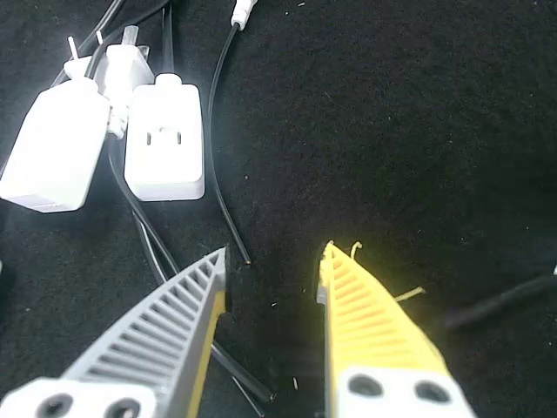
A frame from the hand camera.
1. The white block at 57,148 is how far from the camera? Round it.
Approximately 6 in.
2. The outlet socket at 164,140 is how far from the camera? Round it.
Approximately 6 in.
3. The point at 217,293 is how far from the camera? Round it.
Approximately 4 in.
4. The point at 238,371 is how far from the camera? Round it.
Approximately 6 in.
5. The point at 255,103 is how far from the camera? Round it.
Approximately 8 in.
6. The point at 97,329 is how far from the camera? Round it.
Approximately 6 in.
